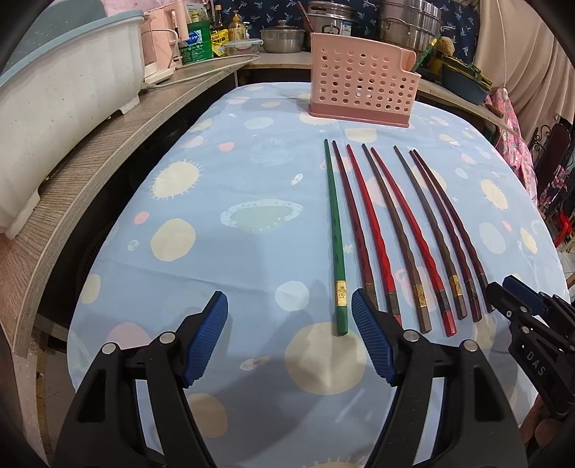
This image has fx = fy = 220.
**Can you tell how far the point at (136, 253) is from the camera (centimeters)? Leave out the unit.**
17.4

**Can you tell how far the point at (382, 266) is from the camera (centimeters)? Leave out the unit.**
16.4

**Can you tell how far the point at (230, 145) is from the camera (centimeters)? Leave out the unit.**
27.2

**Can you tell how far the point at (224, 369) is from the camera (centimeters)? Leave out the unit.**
12.2

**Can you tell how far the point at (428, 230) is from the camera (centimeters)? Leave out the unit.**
18.7

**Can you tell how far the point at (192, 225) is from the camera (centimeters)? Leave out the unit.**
19.3

